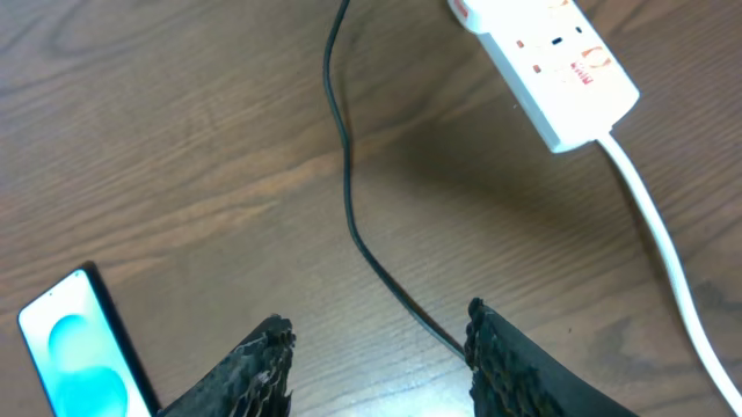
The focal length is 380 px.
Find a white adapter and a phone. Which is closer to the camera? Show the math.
White adapter: pixel (575, 92), depth ≈ 25.3 cm
Phone: pixel (88, 366), depth ≈ 29.3 cm
Depths: 25.3 < 29.3
Closer: white adapter
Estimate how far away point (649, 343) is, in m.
0.243
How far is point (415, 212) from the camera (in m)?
0.282
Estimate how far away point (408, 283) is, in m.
0.274
